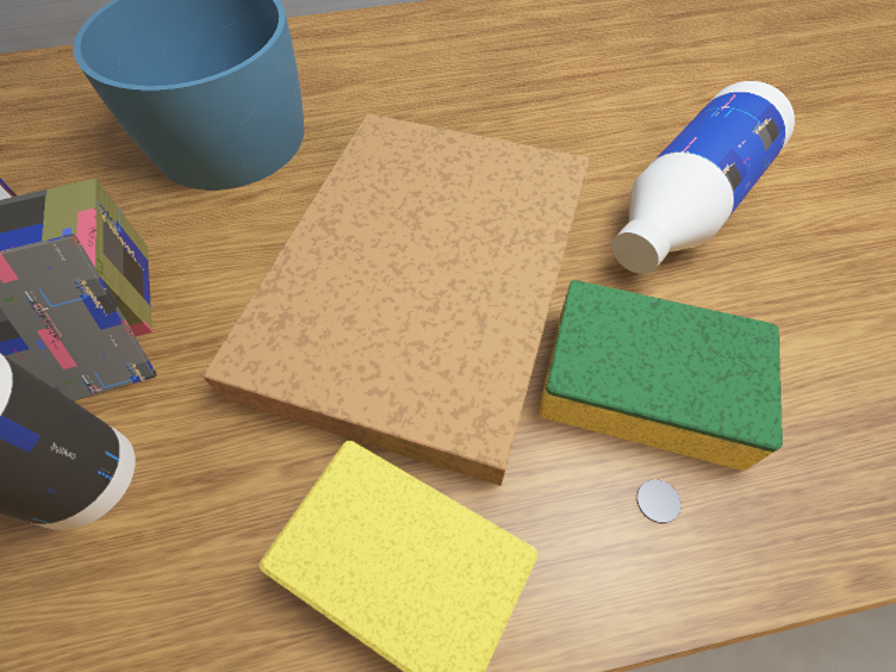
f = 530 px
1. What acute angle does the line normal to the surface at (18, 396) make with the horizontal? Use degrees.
0
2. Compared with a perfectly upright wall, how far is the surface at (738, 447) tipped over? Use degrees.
1
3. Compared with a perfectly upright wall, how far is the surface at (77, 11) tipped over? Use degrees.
0
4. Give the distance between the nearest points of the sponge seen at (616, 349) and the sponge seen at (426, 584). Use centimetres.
7
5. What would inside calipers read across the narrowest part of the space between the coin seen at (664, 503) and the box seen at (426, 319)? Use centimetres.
7
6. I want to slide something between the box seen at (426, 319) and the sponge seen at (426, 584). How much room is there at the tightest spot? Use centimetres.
1
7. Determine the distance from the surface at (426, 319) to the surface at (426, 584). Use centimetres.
13
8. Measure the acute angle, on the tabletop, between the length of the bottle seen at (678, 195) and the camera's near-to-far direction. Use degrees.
42
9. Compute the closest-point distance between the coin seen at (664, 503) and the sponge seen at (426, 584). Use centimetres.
6
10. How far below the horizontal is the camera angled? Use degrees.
59
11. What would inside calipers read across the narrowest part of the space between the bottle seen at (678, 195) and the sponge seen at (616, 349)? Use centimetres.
3
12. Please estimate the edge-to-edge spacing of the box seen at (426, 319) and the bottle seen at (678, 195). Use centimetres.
3
